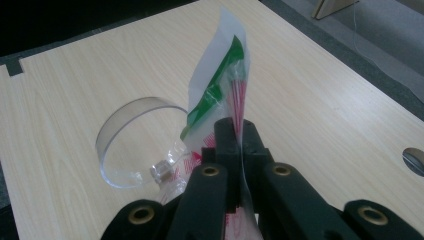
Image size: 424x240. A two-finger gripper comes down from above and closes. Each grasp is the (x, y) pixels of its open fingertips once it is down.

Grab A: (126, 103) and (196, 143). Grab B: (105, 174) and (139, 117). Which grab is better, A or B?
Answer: A

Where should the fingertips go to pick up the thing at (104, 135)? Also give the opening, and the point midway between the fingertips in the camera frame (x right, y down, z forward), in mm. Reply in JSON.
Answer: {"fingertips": [[85, 147], [198, 117]], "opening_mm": 88, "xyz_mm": [-52, 9, 170]}

